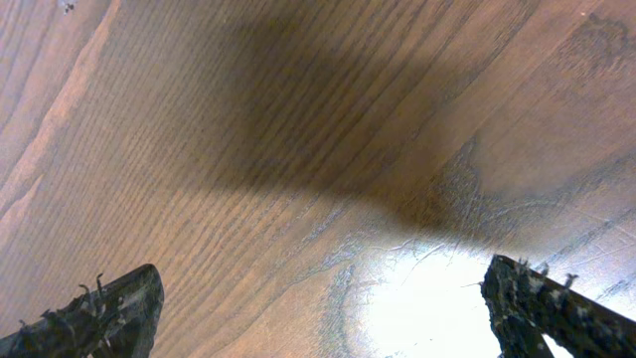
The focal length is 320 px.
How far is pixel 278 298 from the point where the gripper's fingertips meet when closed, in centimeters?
7.5

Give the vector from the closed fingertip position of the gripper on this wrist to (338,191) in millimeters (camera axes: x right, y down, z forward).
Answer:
(11, -29, 53)

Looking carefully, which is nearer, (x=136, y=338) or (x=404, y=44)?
(x=136, y=338)

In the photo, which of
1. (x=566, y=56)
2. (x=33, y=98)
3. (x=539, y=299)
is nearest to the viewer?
(x=539, y=299)

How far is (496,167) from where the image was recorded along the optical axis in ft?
0.416

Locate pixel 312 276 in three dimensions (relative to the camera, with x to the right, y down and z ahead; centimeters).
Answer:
(-0.1, 4.8, 15.6)

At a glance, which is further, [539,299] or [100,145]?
[100,145]

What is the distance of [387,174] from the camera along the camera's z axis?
0.461 ft

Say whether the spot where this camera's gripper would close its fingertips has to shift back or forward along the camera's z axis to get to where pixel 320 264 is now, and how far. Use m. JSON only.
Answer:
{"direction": "forward", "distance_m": 0.059}

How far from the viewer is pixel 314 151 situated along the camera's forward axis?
0.150 m

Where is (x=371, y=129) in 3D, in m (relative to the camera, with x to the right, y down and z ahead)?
(0.024, -0.021, 0.141)

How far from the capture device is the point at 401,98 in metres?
0.136

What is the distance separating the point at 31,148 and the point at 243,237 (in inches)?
6.51

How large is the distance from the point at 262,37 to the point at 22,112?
0.180 metres

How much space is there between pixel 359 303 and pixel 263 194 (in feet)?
0.226

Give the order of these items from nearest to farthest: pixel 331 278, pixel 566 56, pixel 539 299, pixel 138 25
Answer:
pixel 539 299 < pixel 566 56 < pixel 331 278 < pixel 138 25

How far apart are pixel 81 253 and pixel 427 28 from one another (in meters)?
0.236

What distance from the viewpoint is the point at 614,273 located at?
0.386 feet

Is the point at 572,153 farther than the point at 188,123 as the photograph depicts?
No

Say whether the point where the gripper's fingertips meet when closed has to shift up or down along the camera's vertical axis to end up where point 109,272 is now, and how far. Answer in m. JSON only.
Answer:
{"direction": "down", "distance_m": 0.024}

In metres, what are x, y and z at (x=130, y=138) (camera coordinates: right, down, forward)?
(-0.106, -0.022, 0.184)

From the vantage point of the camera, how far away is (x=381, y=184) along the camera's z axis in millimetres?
142

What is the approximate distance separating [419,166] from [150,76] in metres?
0.149

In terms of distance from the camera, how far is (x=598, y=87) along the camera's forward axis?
114mm

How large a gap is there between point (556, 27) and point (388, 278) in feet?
0.386

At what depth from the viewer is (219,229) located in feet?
0.560

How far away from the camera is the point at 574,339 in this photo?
0.060 m
